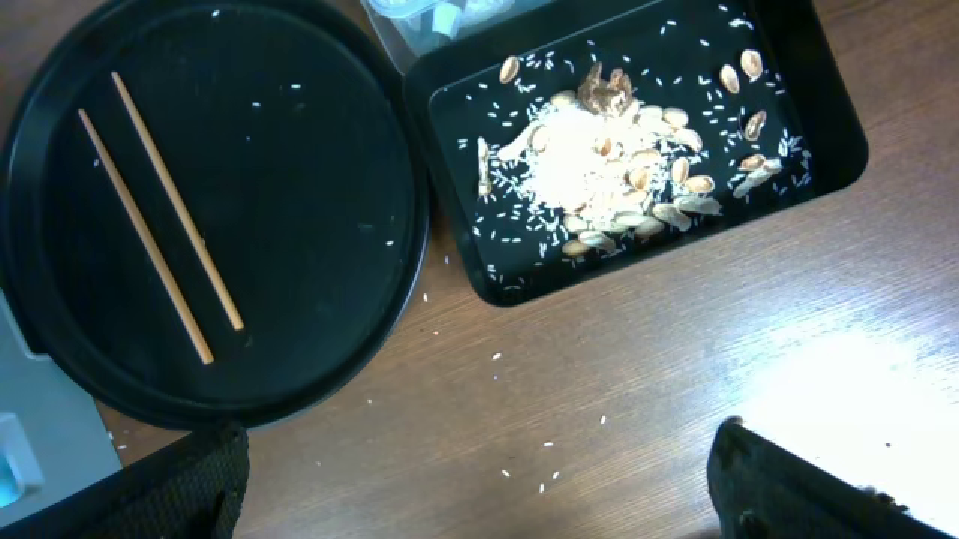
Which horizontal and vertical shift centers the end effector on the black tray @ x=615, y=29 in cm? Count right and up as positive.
(10.2, 8.4)
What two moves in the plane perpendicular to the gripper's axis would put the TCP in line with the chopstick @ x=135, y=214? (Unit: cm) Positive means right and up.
(-28.9, -5.6)
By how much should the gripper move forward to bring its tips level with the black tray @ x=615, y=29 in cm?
33.3
